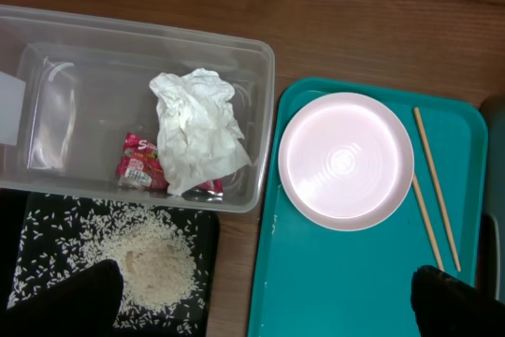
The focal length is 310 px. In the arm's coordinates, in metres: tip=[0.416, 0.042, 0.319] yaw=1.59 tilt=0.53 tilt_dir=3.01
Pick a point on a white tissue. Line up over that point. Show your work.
White tissue: at (202, 154)
Going straight down, the gripper lands at: (246, 210)
Offset right in the image ~ -0.056 m
Offset up in the image ~ 0.070 m
Image right, in the arm's axes = (cos(yaw), sin(yaw)) = (cos(1.59), sin(1.59)) = (-0.019, 1.000)
Image up, in the arm's axes = (-sin(yaw), cos(yaw)) = (-1.000, -0.019)
Move = offset right * image right + offset up * image up = -0.056 * (-0.019, 1.000) + 0.070 * (-1.000, -0.019) = (-0.069, -0.057) m
New position = tip + move = (0.416, 0.042) + (-0.069, -0.057) = (0.347, -0.015) m
Distance to move = sqrt((-0.069)**2 + (-0.057)**2) = 0.089 m
Lined up to begin with (within 0.02 m)? 0.089 >= 0.02, so no
